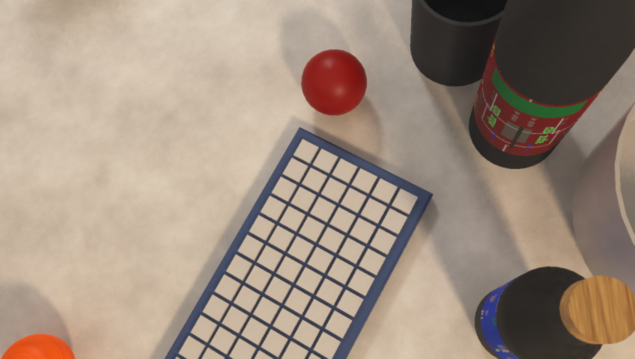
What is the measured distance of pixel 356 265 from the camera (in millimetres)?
515

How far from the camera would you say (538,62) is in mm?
353

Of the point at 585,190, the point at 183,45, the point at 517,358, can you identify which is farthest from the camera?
the point at 183,45

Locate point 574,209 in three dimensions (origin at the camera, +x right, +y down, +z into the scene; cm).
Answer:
(20.9, 2.5, 51.2)

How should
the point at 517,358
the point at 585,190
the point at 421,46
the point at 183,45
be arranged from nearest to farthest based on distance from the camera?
1. the point at 517,358
2. the point at 585,190
3. the point at 421,46
4. the point at 183,45

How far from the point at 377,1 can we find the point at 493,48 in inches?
8.23

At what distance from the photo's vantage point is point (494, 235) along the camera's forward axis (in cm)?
52.2

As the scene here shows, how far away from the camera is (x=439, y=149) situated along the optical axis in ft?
1.790

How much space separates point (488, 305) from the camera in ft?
1.441

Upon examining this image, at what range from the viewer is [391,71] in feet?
1.867

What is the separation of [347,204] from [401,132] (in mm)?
84

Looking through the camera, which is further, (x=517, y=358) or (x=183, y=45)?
(x=183, y=45)

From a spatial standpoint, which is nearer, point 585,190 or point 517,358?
point 517,358

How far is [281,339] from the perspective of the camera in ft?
1.656

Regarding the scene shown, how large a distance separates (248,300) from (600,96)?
346mm

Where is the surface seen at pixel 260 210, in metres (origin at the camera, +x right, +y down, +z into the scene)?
(-0.049, 0.027, 0.537)

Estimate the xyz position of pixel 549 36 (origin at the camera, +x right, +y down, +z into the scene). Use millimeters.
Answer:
(125, -77, 339)

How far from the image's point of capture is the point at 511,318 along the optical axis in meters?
0.362

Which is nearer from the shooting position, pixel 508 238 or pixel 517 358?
pixel 517 358

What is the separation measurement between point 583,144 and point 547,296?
0.243 metres

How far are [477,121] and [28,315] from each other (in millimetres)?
419

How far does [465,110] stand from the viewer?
0.552 metres

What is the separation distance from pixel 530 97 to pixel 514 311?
131mm
